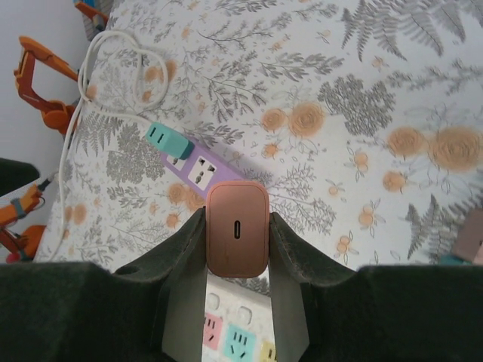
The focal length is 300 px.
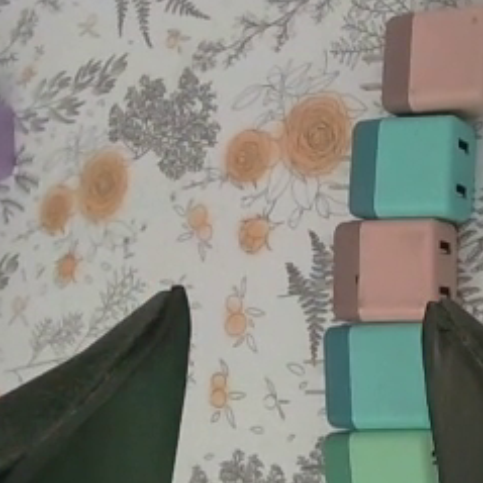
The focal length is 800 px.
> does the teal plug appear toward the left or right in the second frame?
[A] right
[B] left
[A] right
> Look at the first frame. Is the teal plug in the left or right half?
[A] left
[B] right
[A] left
